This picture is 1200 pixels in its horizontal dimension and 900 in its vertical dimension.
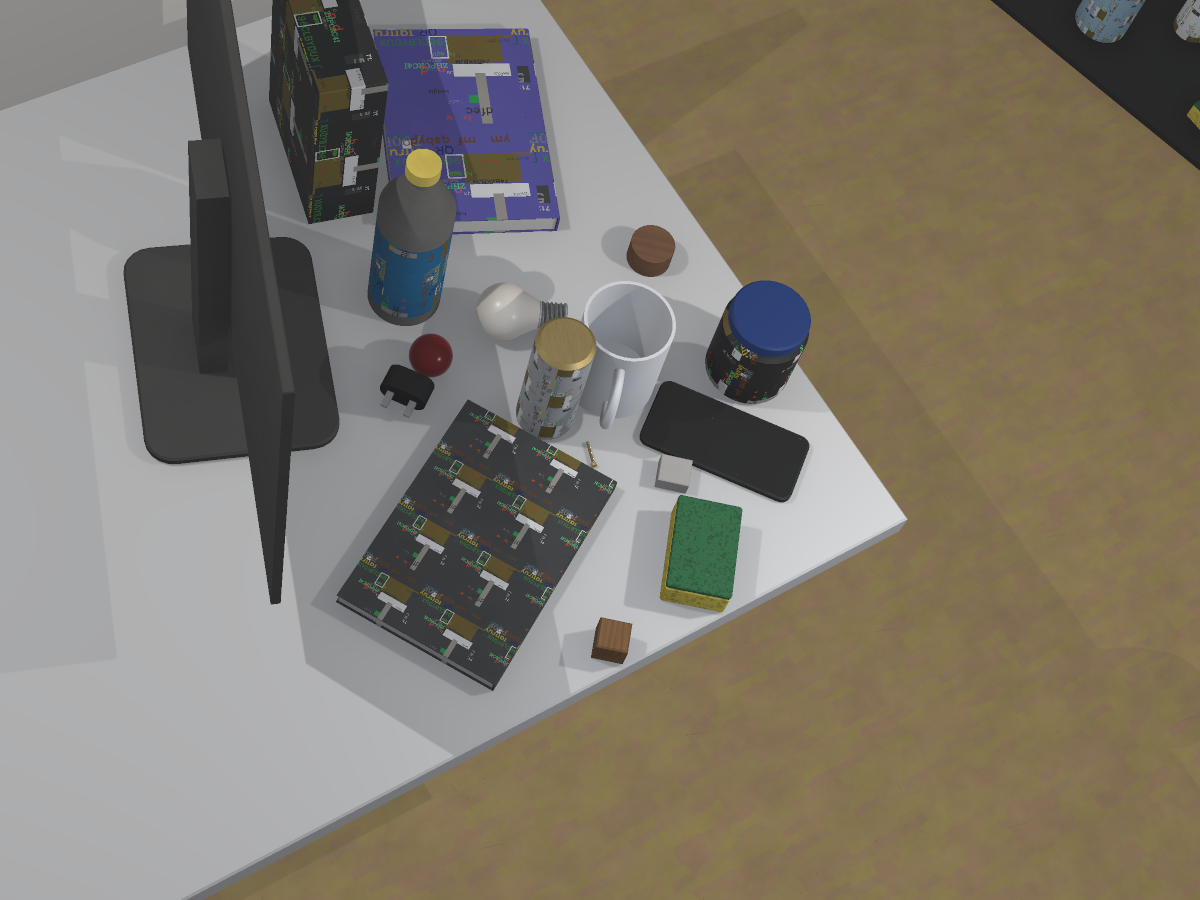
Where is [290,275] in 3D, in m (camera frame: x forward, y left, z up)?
(1.796, 0.284, 0.160)

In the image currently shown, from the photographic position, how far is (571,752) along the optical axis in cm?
255.3

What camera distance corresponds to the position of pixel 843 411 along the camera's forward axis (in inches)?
112.86

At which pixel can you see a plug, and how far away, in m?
[406, 388], 1.744 m

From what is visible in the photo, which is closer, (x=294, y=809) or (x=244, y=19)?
(x=294, y=809)

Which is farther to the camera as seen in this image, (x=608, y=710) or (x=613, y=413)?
(x=608, y=710)

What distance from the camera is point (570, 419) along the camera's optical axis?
5.752ft

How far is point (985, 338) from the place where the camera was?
2970mm

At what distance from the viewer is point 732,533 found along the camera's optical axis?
1.722 meters

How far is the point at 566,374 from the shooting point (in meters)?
1.665

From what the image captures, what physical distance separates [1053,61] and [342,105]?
187.6 centimetres

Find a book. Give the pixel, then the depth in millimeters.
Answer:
[472, 123], 1895 millimeters

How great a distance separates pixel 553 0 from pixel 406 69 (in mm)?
1275

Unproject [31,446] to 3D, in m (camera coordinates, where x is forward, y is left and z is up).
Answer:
(1.685, 0.489, 0.003)

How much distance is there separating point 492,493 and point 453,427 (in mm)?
73

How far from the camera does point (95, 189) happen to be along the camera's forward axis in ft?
5.954

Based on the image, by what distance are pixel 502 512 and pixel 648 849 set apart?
92.9cm

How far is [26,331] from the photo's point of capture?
5.692ft

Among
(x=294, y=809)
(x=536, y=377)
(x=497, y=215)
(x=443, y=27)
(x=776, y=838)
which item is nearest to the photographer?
(x=294, y=809)
